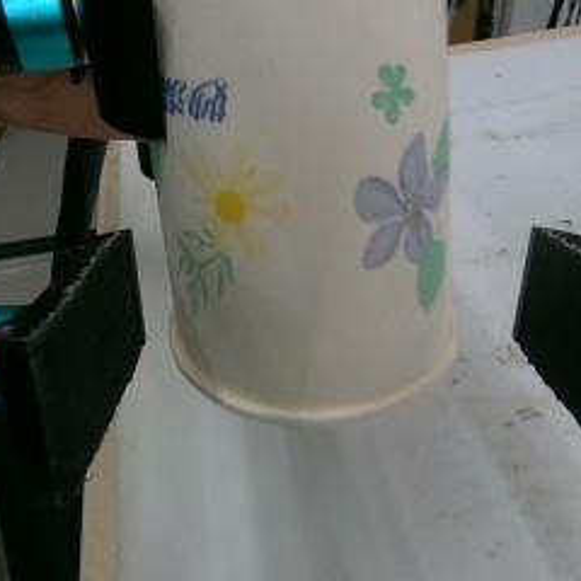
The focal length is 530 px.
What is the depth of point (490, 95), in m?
0.455
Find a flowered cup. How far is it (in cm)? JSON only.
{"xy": [301, 160], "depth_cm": 8.6}
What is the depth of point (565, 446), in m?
0.196
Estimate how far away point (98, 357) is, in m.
0.090
